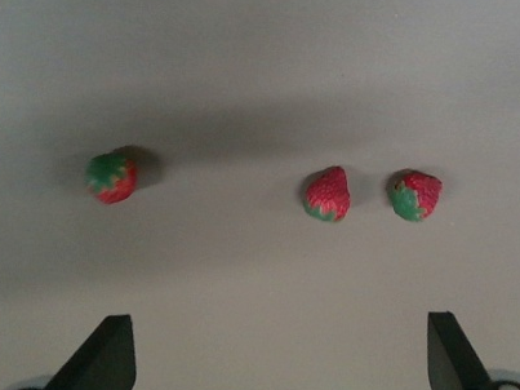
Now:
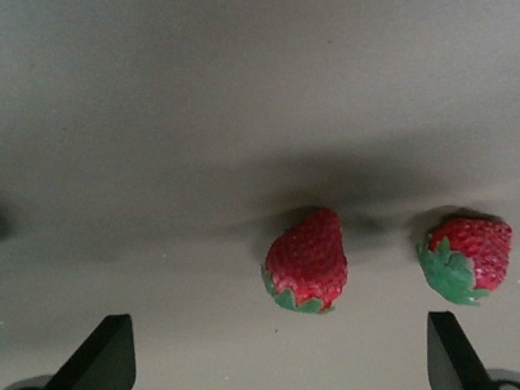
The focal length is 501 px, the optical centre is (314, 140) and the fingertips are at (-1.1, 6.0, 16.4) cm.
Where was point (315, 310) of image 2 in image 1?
[332, 219]
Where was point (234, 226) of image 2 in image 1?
[288, 177]
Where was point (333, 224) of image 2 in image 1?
[343, 173]
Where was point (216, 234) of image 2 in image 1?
[278, 181]
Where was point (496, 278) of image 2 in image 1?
[430, 204]
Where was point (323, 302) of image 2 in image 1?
[336, 215]
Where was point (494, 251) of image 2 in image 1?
[429, 188]
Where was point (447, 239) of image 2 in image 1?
[403, 181]
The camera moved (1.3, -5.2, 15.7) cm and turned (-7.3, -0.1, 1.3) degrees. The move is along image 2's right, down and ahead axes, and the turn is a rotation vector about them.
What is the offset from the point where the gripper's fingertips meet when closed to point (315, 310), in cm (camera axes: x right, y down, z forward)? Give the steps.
In image 1: (332, 219)
Lens distortion: small
Corrected for the turn = (332, 219) rotated by (7.3, 0.1, -1.3) degrees = (334, 154)
Disparity in y = 154 - 310 = -156 px
Pixels from centre = 154 - 140 = 14 px
Depth = (focal length · move down - pixels from centre · move ahead) / disparity = (501 · (-5.2) - 14 · 15.7) / (-156) = (-2605.2 - 219.8) / (-156) = -2825 / (-156) = 18.1 cm
Right of the camera = (x - centre x) · depth / focal length = (315 - 314) · 18.1 / 501 = 0.0 cm
Down from the camera = (y - centre y) · depth / focal length = (310 - 140) · 18.1 / 501 = 6.1 cm
From the fingertips = (right, down, depth) - fingertips = (0.0, 6.1, 18.1) - (-1.1, 6.0, 16.4) = (1.1, 0.1, 1.7) cm
Between the fingers? no
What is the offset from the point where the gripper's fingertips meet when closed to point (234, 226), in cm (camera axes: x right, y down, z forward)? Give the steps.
In image 1: (288, 177)
Lens distortion: small
Corrected for the turn = (288, 177) rotated by (7.3, 0.1, -1.3) degrees = (289, 114)
Disparity in y = 114 - 226 = -112 px
Pixels from centre = 114 - 140 = -26 px
Depth = (focal length · move down - pixels from centre · move ahead) / disparity = (501 · (-5.2) - (-26) · 15.7) / (-112) = (-2605.2 - (-408.2)) / (-112) = -2197 / (-112) = 19.6 cm
Right of the camera = (x - centre x) · depth / focal length = (234 - 314) · 19.6 / 501 = -3.1 cm
Down from the camera = (y - centre y) · depth / focal length = (226 - 140) · 19.6 / 501 = 3.4 cm
From the fingertips = (right, down, depth) - fingertips = (-3.1, 3.4, 19.6) - (-1.1, 6.0, 16.4) = (-2.0, -2.6, 3.2) cm
Between the fingers? no
